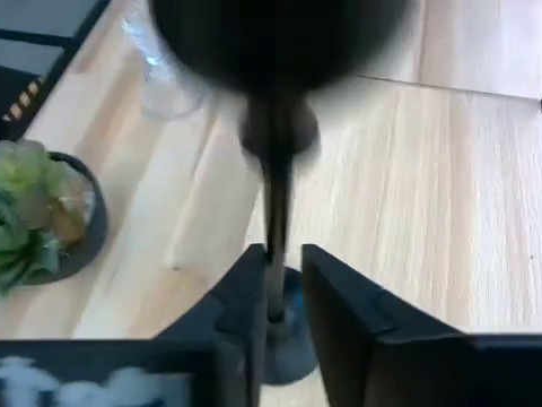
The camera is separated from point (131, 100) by 37.5 cm.
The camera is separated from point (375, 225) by 26.1 cm.
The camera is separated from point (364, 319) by 6.7 cm.
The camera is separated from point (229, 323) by 6.3 cm.
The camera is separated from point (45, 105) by 37.7 cm.
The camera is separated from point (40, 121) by 36.6 cm.
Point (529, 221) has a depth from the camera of 25.8 cm.
